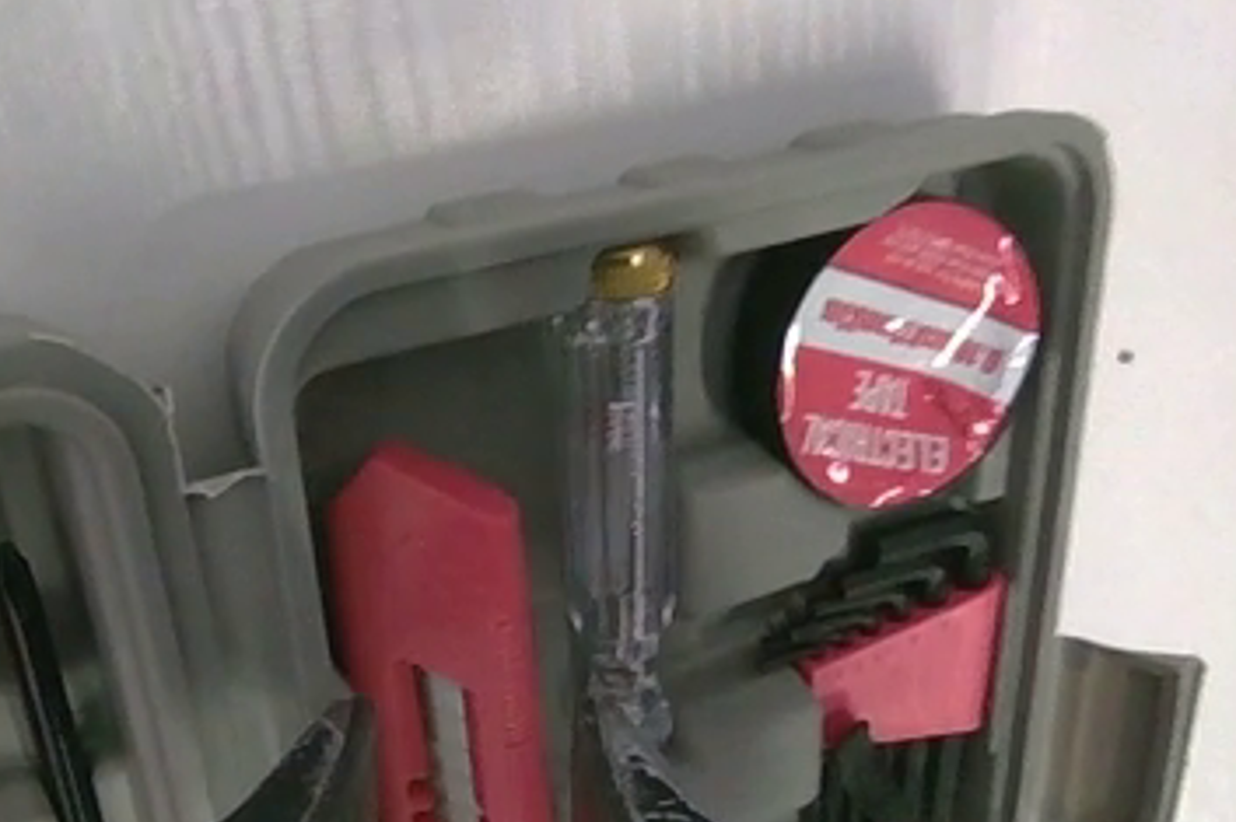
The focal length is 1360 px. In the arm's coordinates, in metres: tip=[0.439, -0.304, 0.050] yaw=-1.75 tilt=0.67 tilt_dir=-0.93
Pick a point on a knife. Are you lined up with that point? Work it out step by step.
Knife: at (421, 589)
Where the gripper would land, going straight down: (440, 664)
Error right in the picture ≈ -0.002 m
Error up in the picture ≈ 0.009 m
Picture right, in the arm's axes = (cos(yaw), sin(yaw)) = (cos(-1.75), sin(-1.75)) = (-0.178, -0.984)
Picture up, in the arm's axes = (-sin(yaw), cos(yaw)) = (0.984, -0.178)
Move = error right × picture right + error up × picture up = -0.002 × (-0.178, -0.984) + 0.009 × (0.984, -0.178) = (0.009, 0.000) m
Goal = tip + move = (0.439, -0.304) + (0.009, 0.000) = (0.448, -0.304) m
Distance to move = √(0.009² + 0.000²) = 0.009 m
Lined up (within 0.02 m)? 0.009 < 0.02, so yes
